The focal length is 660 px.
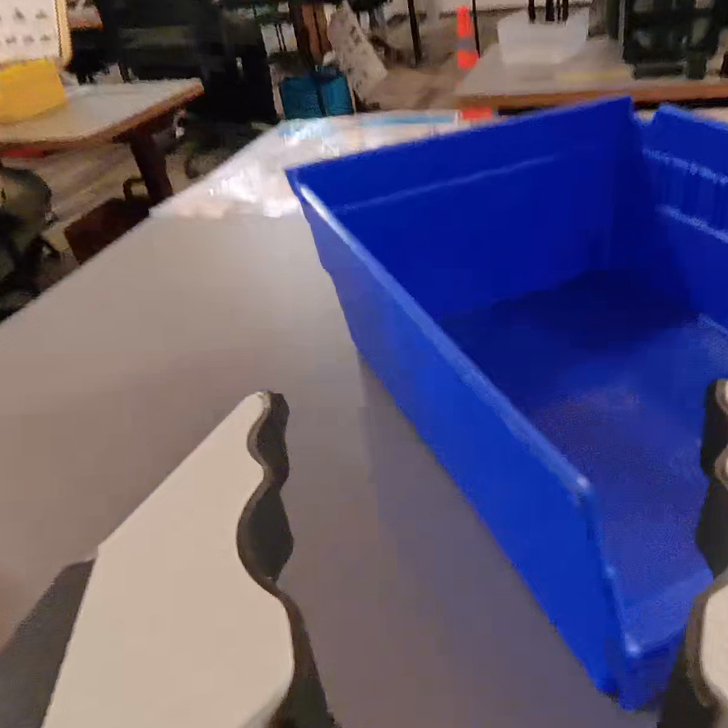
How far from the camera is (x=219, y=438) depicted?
0.12 metres

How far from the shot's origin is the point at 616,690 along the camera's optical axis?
0.527ft

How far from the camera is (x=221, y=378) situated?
16.05 inches

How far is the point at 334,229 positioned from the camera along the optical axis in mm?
296

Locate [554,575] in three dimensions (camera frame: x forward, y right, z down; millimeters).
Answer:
(180, 56, 63)

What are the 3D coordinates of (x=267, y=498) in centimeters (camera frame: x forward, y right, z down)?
(10.3, -1.3, 2.1)

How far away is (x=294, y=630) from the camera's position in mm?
77

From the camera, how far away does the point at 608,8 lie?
2117mm

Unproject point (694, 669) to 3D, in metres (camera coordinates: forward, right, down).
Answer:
(0.063, 0.036, 0.033)

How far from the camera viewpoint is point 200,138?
435.9 centimetres

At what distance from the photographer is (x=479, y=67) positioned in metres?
2.13

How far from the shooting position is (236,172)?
75.3cm
